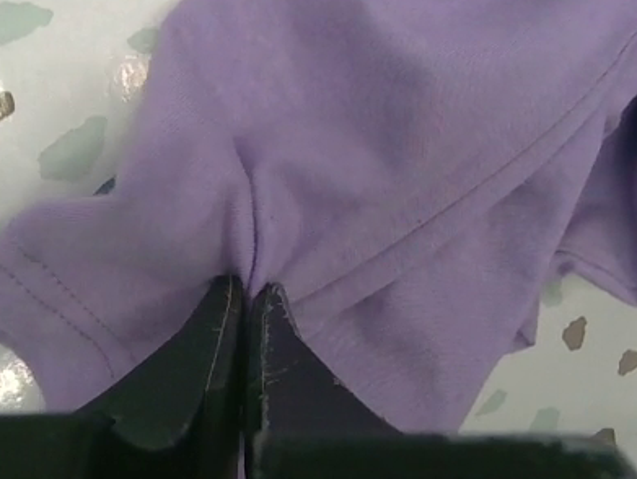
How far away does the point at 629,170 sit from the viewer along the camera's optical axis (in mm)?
187

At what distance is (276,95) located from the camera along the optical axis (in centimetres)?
15.5

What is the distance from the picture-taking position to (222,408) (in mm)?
81

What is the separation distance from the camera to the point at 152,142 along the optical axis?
0.144 meters

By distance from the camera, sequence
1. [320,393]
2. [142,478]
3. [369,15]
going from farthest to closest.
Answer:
[369,15], [320,393], [142,478]

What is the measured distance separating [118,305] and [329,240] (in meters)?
0.052

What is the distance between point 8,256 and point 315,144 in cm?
7.5

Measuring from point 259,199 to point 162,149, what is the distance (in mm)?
26

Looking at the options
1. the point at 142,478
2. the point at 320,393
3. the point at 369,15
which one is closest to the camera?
the point at 142,478

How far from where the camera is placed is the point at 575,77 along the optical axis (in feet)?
0.523

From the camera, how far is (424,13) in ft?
0.497

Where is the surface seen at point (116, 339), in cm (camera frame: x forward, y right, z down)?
(14.8, -4.7, 2.3)

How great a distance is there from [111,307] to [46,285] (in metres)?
0.015

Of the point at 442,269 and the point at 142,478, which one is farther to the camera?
the point at 442,269

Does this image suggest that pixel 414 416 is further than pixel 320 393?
Yes

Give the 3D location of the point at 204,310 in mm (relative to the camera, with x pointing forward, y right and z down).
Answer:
(120, -22, 13)

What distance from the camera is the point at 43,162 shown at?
155mm

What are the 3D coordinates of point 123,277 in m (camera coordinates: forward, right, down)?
(0.144, -0.045, 0.009)

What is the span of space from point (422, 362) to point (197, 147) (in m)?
0.078

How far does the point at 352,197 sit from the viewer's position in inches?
6.00

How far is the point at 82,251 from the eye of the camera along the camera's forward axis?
0.140m

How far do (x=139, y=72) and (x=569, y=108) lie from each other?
0.109 m

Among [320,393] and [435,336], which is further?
[435,336]
